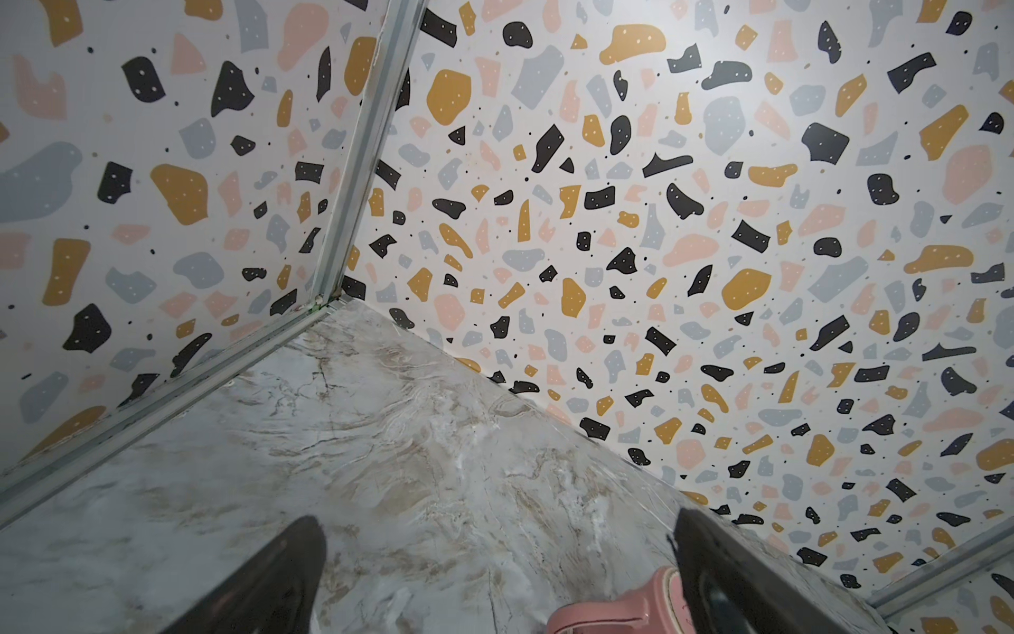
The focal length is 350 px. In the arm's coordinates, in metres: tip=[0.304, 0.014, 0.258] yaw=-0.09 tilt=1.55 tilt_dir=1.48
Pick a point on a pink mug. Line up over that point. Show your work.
Pink mug: at (619, 609)
Going straight down, the gripper lands: below the image
Offset right in the image ~ 0.197 m
Offset up in the image ~ 0.099 m
Image right, in the arm's axes = (cos(yaw), sin(yaw)) = (cos(-0.09), sin(-0.09)) = (0.996, -0.090)
Image up, in the arm's axes = (-sin(yaw), cos(yaw)) = (0.090, 0.996)
Move = offset right * image right + offset up * image up = 0.197 * (0.996, -0.090) + 0.099 * (0.090, 0.996) = (0.205, 0.081) m
New position = tip + move = (0.304, 0.014) + (0.205, 0.081) = (0.509, 0.095) m
Length of the move = sqrt(0.205**2 + 0.081**2) = 0.220 m
Lined up to begin with (within 0.02 m)? 0.220 >= 0.02, so no
